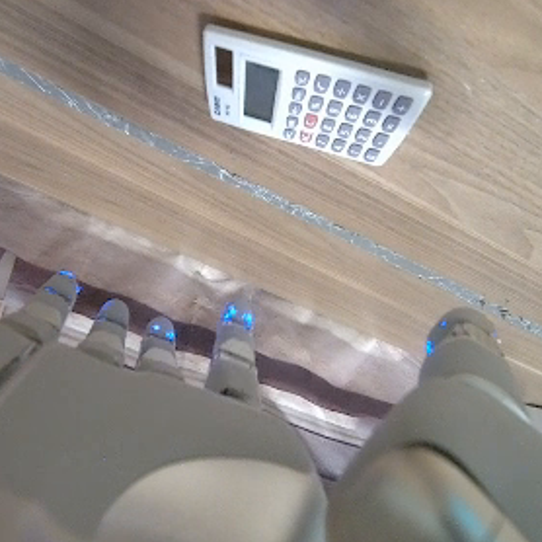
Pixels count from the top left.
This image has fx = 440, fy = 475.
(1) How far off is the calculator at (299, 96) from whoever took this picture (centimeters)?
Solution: From the lens, the calculator at (299, 96) is about 18cm away.
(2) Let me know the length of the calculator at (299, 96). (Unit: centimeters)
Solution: The longest visible dimension of the calculator at (299, 96) is 9cm.
